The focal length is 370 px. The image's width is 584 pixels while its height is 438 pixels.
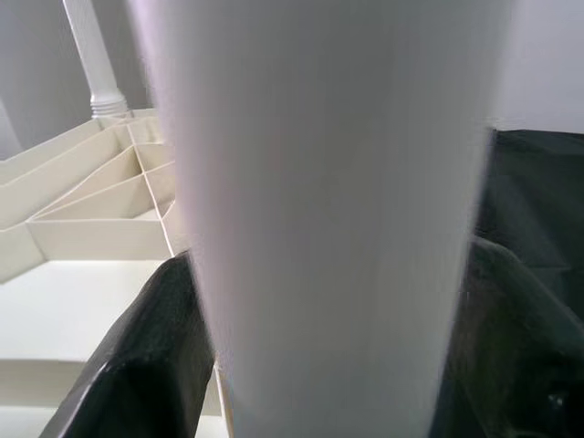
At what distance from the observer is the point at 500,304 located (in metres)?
0.07

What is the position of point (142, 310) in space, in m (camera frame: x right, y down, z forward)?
(-0.026, 0.017, 0.064)

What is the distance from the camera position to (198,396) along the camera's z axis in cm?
6.9

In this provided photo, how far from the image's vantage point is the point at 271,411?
63 mm

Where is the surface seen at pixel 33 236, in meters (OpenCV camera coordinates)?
(-0.184, 0.017, 0.262)

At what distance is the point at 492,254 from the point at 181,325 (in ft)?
0.20

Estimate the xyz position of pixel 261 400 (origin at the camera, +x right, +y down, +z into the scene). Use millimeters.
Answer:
(-5, 32, 63)

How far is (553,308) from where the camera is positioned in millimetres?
62

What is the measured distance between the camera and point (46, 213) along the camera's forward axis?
0.883 feet

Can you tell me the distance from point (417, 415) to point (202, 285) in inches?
1.77

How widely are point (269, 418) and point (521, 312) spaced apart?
0.05 meters

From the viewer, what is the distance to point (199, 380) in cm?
6.9

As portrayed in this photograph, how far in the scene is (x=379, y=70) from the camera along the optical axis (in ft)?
0.13

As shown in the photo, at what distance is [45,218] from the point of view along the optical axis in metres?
0.27

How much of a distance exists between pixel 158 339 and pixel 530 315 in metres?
0.06

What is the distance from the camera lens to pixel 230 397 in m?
0.07
